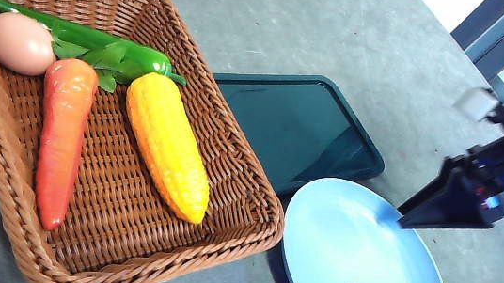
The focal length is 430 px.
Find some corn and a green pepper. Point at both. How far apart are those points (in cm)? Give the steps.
Corn: pixel (158, 117), depth ~ 35.5 cm
Green pepper: pixel (120, 61), depth ~ 38.7 cm
Gap in the image plane ~ 6.9 cm
Depth gap = 38.7 - 35.5 = 3.2 cm
Straight-line distance = sqrt(gap in the image plane**2 + depth gap**2) = sqrt(6.9**2 + 3.2**2) = 7.6 cm
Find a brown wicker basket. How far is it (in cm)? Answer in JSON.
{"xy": [120, 243], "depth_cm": 33.0}
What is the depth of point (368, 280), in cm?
44.2
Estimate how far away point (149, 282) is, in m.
0.27
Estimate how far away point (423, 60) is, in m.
0.83
